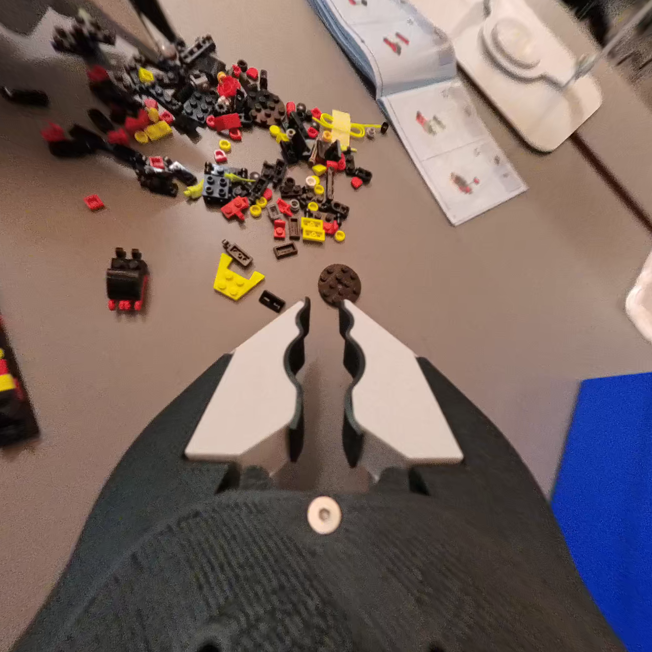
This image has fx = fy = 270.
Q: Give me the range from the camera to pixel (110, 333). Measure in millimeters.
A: About 158 mm.
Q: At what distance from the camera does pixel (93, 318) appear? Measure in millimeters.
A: About 158 mm.
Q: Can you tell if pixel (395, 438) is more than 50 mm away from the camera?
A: Yes.
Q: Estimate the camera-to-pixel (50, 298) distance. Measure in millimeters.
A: About 155 mm.
